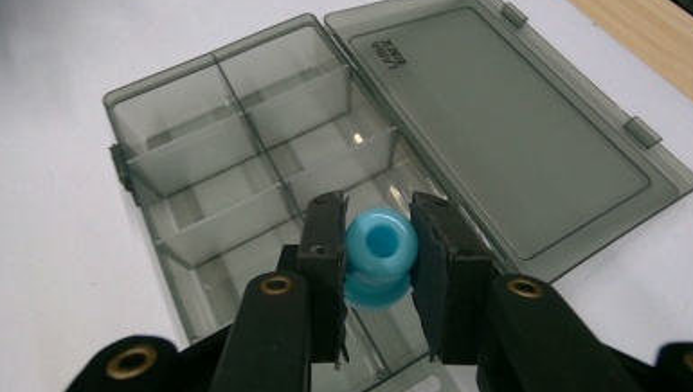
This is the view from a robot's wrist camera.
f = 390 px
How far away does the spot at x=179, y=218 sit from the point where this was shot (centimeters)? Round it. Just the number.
22
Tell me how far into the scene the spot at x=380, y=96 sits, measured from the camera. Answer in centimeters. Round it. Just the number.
21
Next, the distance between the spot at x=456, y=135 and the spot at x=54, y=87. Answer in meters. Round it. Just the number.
0.28
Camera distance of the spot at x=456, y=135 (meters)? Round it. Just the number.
0.24
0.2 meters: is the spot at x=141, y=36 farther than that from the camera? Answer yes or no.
Yes
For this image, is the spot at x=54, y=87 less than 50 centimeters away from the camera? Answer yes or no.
Yes
